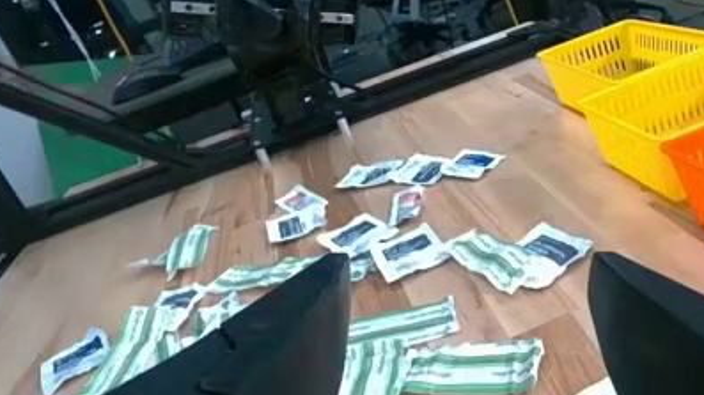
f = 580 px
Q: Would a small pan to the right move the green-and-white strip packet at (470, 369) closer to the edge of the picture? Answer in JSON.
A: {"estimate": "no"}
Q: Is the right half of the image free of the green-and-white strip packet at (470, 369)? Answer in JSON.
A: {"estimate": "no"}
